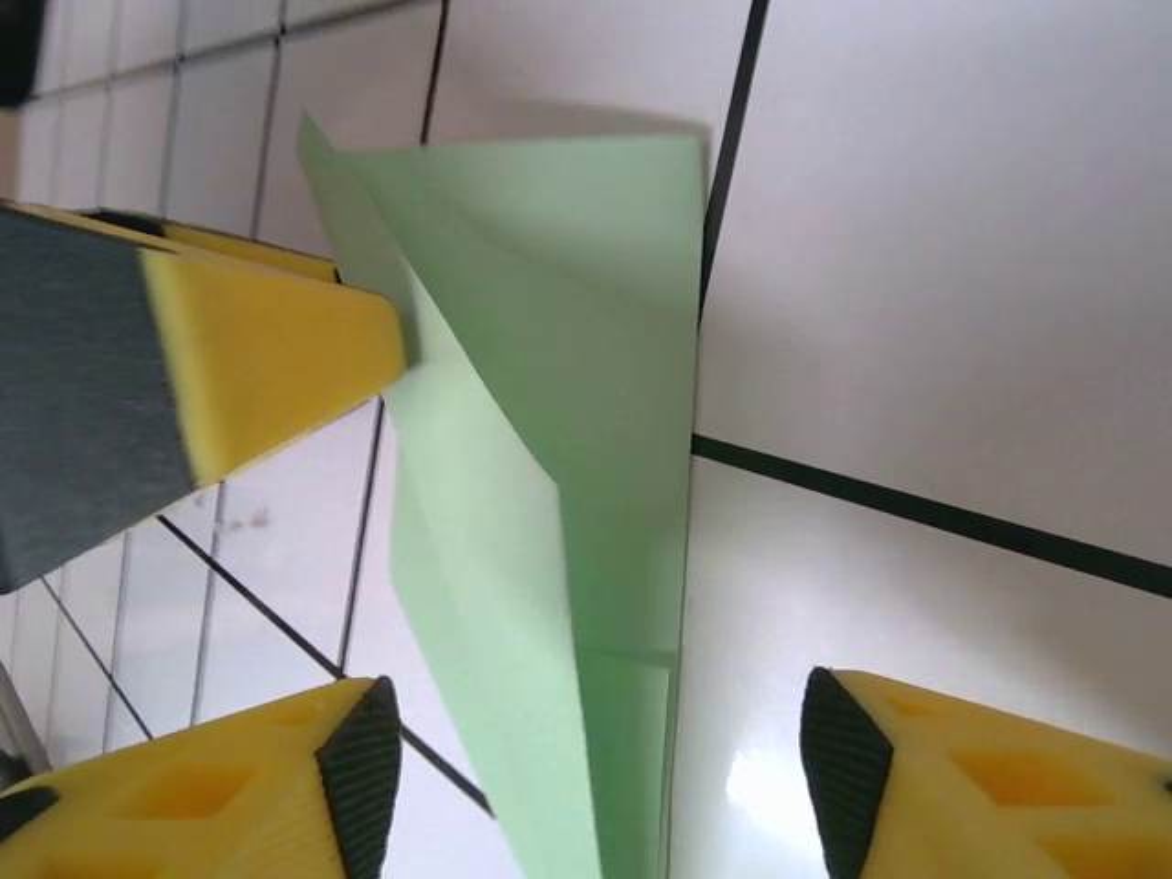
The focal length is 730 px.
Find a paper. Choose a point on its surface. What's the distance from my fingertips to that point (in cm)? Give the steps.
Where the fingertips would meet: at (601, 714), depth ~ 9.3 cm
Paper: at (535, 264), depth ~ 16.8 cm
Forward = object depth - fingertip depth = 16.8 - 9.3 = 7.5 cm
Right of the fingertips ~ -1.4 cm
Down from the fingertips ~ -7.7 cm
Distance = sqrt(forward**2 + right**2 + down**2) = sqrt(7.5**2 + (-1.4)**2 + (-7.7)**2) = 10.8 cm
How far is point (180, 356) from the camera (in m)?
0.10
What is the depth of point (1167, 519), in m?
0.09
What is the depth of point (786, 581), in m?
0.13
